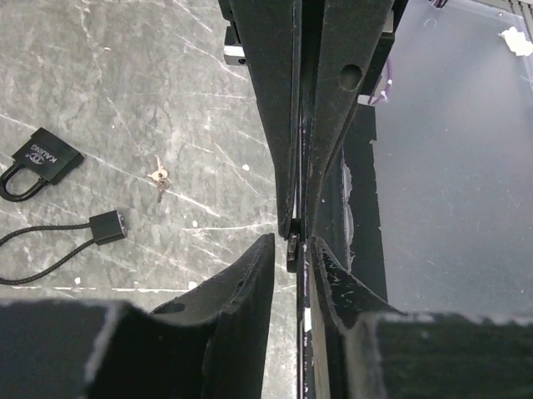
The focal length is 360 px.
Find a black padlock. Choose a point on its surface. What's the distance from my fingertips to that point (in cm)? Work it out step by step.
Where the fingertips would meet: pixel (292, 244), depth ~ 14.9 cm
Black padlock: pixel (47, 155), depth ~ 41.4 cm
Ahead = object depth - fingertip depth = 41.4 - 14.9 = 26.5 cm
Right of the fingertips ~ -29.7 cm
Down from the fingertips ~ -7.1 cm
Total distance = sqrt(ahead**2 + right**2 + down**2) = sqrt(26.5**2 + (-29.7)**2 + (-7.1)**2) = 40.4 cm
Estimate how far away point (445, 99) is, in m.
0.666
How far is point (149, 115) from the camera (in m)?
0.494
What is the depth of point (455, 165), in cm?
61.5
